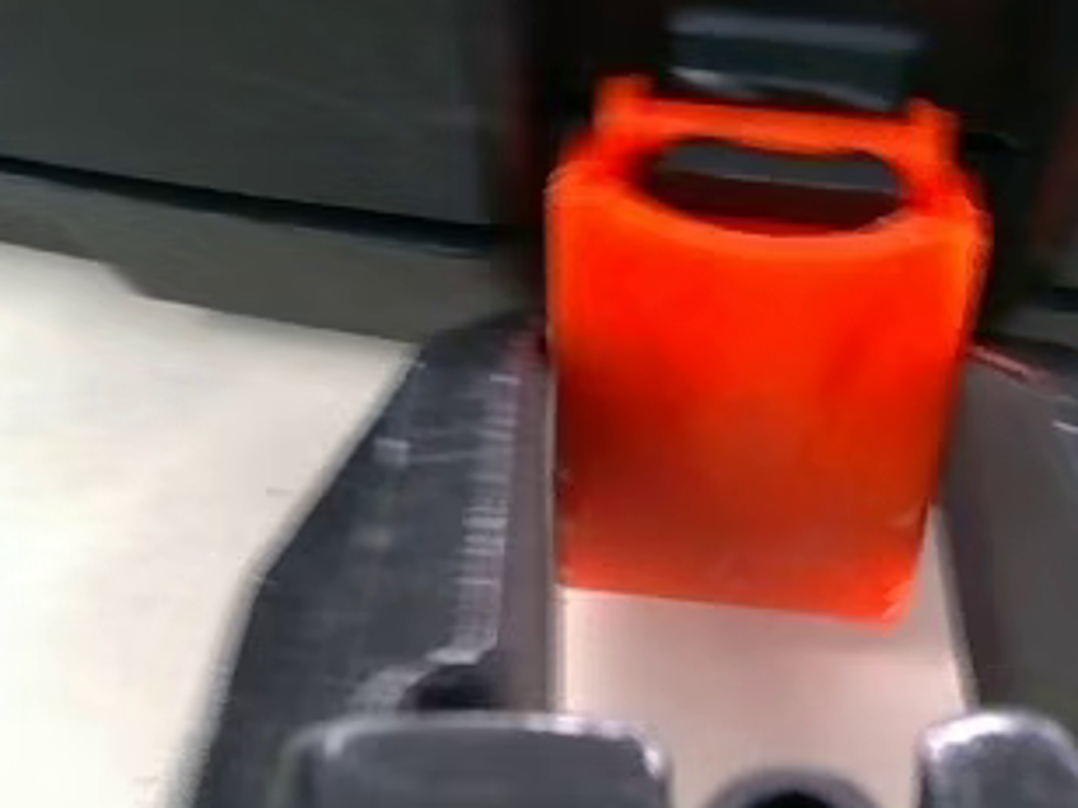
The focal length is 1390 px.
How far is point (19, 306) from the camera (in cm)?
13.2
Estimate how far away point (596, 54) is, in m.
0.095
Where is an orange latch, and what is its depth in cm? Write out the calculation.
Position in the image: (764, 267)
Opposite edges: (551, 335), (956, 366)
Span in pixels = sqrt((956 - 551)**2 + (366 - 335)**2) = 406 px
Physical span ~ 2.7 cm
Depth = focal length * physical span / span in pixels = 1390 * 2.7 / 406 = 9.2 cm
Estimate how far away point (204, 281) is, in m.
0.120
